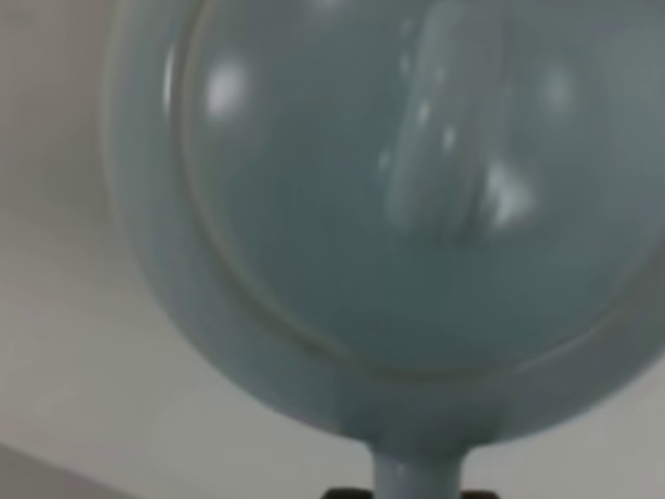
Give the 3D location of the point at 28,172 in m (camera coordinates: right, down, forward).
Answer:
(-0.087, -0.022, 0.294)

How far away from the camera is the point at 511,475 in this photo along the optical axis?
335mm

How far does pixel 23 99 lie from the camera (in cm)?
27.3

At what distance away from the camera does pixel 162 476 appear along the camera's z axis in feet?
1.30

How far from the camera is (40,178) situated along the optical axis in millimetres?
295

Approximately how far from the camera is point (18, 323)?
1.141ft

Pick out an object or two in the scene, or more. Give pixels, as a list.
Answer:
- lid (330, 198)
- blue porcelain teapot (428, 264)
- thin handle (415, 470)

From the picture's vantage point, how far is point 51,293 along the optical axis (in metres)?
0.33

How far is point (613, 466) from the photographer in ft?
1.06

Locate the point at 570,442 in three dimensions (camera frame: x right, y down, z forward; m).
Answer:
(0.077, 0.062, 0.318)

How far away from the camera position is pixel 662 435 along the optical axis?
307mm
